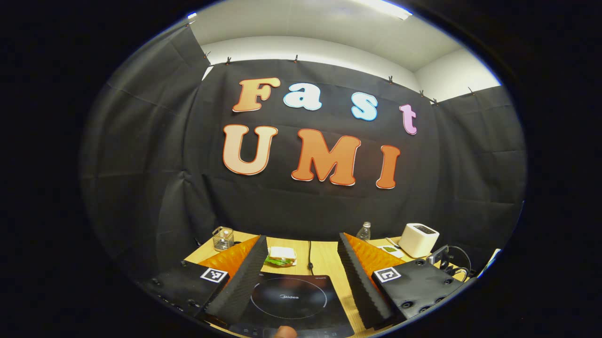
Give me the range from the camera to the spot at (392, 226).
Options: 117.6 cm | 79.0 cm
79.0 cm

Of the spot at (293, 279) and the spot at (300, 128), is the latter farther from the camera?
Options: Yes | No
Yes

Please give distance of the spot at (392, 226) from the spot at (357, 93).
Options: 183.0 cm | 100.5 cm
100.5 cm

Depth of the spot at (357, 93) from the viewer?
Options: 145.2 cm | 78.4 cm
78.4 cm

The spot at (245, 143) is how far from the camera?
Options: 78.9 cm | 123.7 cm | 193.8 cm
78.9 cm

